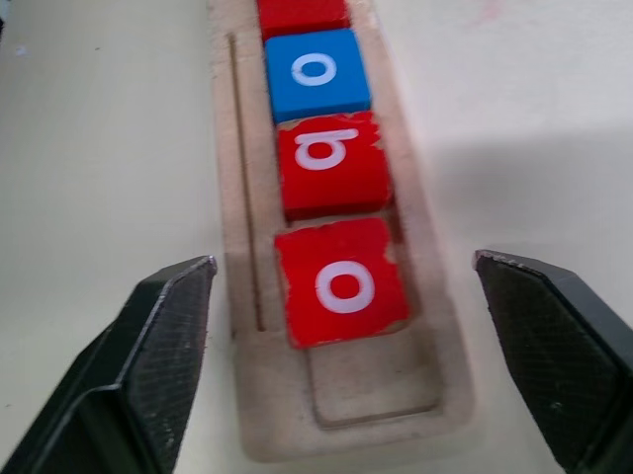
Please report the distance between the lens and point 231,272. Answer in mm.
Around 111 millimetres.
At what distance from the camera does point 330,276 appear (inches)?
Around 4.0 inches.
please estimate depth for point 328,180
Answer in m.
Around 0.111 metres.
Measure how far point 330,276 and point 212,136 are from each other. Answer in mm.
Around 65 millimetres.
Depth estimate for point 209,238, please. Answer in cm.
Around 11.9 centimetres.
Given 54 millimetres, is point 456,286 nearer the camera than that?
Nope.
